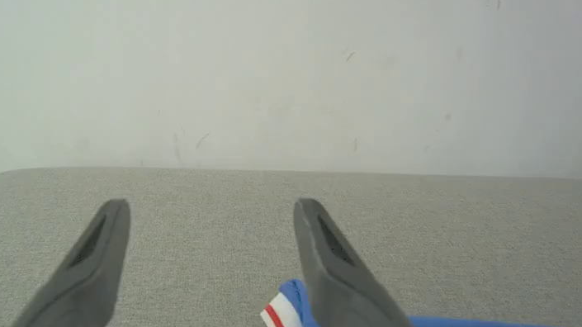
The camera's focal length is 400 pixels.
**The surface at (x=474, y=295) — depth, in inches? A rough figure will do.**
12 inches

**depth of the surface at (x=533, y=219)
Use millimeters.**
422 millimeters

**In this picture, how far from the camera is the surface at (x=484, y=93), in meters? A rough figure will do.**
0.61 meters

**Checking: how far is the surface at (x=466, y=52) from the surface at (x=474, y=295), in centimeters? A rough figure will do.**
38 centimeters

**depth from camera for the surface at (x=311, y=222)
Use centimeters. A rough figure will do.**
10 centimeters

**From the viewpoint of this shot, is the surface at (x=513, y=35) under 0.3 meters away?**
No

